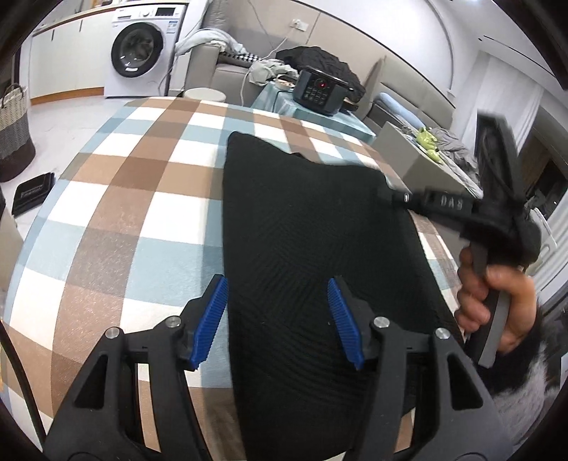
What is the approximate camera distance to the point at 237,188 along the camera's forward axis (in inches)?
10.55

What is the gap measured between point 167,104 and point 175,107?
0.032m

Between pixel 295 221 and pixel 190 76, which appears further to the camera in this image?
pixel 190 76

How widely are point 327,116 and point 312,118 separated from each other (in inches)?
4.23

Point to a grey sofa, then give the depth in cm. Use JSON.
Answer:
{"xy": [425, 167], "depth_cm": 87.4}

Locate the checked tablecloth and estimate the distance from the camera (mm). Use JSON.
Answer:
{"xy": [142, 199], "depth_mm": 235}

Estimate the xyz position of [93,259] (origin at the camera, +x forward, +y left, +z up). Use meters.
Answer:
(0.163, 0.187, -0.037)

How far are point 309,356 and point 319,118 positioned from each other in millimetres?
1239

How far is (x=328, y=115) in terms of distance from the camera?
1194mm

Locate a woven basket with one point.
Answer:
(14, 131)

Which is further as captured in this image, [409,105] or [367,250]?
[409,105]

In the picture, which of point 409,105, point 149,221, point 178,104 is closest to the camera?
point 149,221

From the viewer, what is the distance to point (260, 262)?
208 mm

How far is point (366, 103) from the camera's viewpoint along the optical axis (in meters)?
2.502

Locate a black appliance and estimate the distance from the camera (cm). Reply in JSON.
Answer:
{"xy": [319, 90], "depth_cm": 104.9}

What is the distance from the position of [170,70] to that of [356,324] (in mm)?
2211

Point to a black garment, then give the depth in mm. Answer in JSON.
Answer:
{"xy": [312, 248], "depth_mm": 241}

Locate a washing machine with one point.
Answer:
(142, 50)

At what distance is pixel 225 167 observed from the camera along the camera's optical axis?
0.289 m

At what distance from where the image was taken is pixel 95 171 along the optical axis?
9.14 inches

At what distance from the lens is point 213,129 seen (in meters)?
0.403

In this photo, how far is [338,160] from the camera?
1.637 ft

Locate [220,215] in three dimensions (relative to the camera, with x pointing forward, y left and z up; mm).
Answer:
(264, 69, 10)
